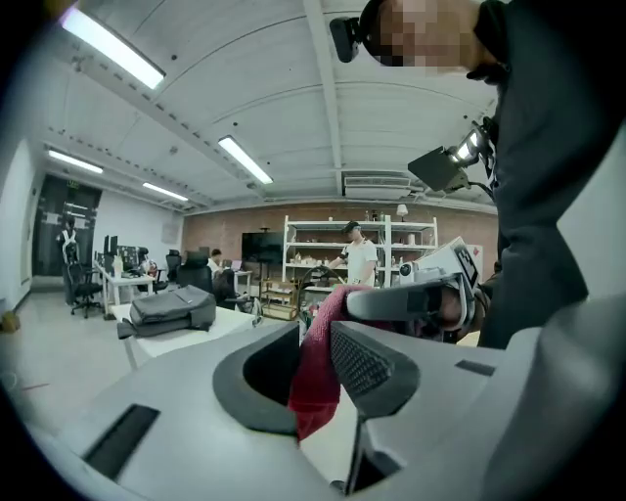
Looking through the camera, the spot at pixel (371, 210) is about 337.0 centimeters away.
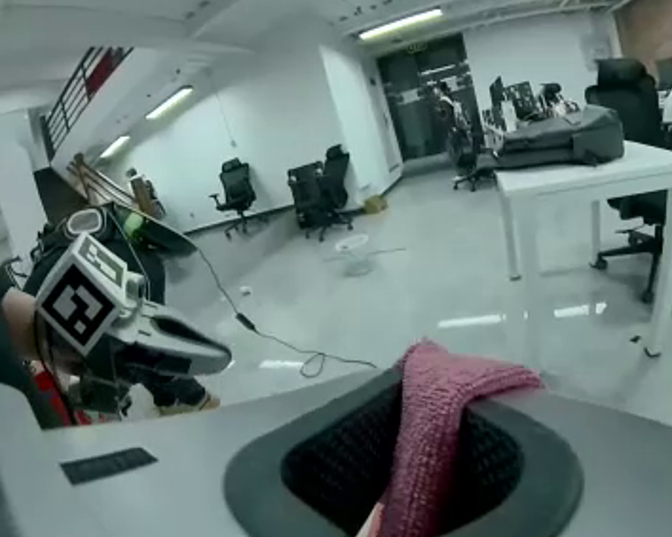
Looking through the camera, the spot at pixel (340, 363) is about 151.4 centimeters away.
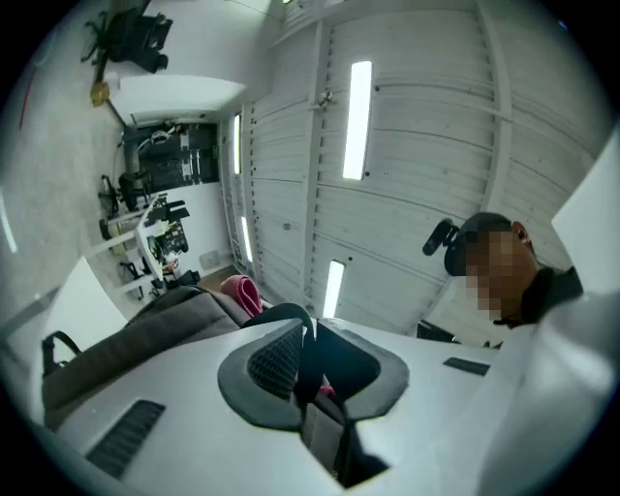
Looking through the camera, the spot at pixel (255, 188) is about 332.4 centimeters away.
